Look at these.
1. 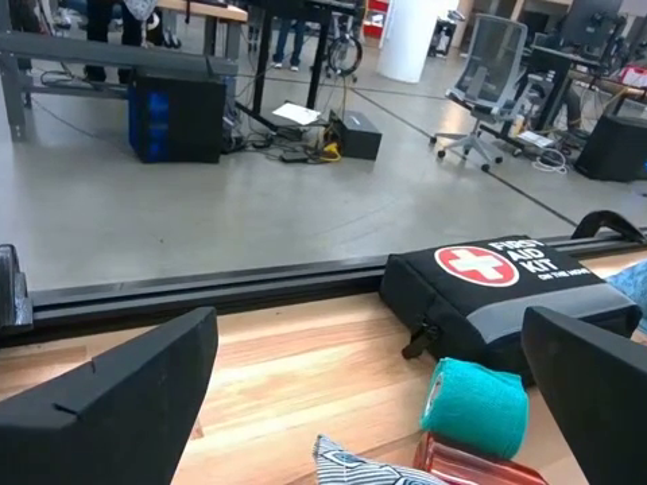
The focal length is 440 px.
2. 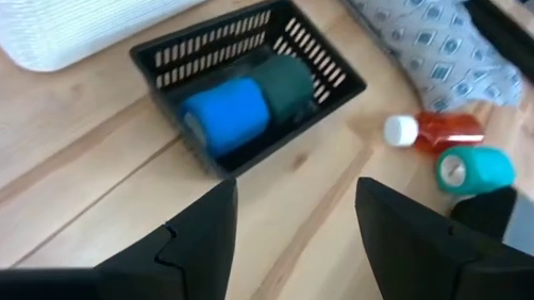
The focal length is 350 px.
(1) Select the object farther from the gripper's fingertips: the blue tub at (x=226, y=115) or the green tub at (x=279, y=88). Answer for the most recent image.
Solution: the green tub
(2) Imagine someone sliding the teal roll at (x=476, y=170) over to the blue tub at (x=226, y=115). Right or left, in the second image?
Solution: left
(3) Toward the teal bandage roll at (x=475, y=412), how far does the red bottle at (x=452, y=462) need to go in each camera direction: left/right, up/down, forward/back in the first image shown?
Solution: right: 2 cm, up: 2 cm, forward: 2 cm
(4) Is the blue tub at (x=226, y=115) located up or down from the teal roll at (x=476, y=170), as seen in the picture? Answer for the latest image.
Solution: up
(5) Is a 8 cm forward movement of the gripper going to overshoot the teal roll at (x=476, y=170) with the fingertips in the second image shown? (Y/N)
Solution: N
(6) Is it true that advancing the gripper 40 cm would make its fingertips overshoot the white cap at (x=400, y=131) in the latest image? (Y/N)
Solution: Y
